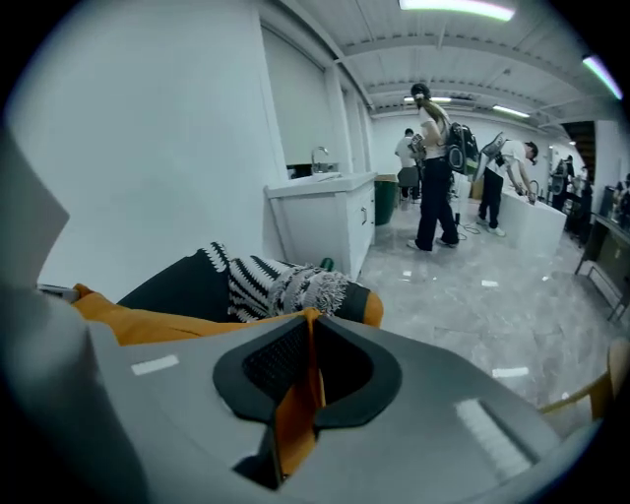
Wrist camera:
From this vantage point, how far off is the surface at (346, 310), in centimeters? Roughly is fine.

32 centimeters.

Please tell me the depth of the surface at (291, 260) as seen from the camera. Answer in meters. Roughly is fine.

1.01 meters.

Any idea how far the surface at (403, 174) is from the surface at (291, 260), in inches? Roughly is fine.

111 inches.

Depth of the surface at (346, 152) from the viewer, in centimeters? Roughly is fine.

207 centimeters.

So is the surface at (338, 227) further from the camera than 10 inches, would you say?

Yep.

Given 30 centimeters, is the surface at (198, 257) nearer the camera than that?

Nope.

